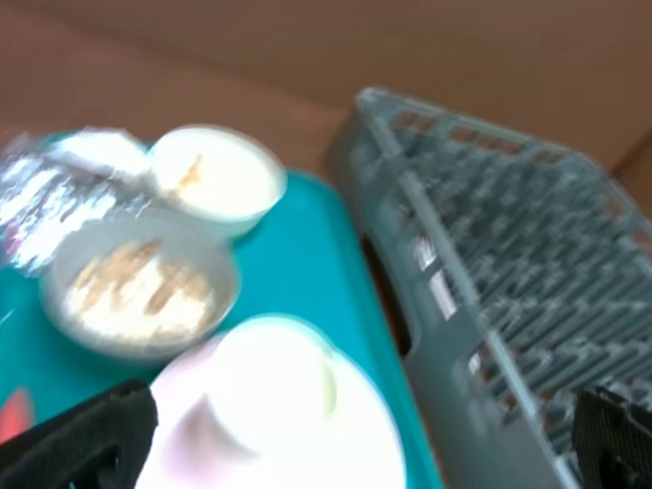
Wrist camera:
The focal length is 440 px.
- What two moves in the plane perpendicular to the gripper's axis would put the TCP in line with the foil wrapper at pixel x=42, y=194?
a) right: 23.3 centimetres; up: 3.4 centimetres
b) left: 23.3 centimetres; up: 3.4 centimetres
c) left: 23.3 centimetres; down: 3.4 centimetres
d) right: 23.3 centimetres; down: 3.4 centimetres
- c) left: 23.3 centimetres; down: 3.4 centimetres
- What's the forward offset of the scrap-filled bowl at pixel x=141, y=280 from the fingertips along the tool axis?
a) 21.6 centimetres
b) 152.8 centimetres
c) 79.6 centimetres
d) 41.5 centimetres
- a) 21.6 centimetres
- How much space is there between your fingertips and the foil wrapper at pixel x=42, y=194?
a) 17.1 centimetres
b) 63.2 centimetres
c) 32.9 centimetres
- c) 32.9 centimetres
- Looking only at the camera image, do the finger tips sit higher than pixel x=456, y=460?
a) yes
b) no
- a) yes
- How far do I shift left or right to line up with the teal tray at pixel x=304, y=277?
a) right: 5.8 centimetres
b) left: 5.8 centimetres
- b) left: 5.8 centimetres
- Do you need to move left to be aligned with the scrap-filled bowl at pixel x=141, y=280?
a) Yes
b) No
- a) Yes
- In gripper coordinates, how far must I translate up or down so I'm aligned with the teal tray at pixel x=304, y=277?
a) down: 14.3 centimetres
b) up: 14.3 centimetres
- a) down: 14.3 centimetres
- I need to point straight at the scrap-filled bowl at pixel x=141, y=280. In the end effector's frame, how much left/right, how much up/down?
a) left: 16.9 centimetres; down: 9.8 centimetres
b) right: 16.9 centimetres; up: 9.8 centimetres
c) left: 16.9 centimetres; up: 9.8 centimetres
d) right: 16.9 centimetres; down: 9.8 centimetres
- a) left: 16.9 centimetres; down: 9.8 centimetres
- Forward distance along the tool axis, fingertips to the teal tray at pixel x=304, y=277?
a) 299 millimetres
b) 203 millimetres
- a) 299 millimetres
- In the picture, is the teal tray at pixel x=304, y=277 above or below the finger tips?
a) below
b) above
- b) above
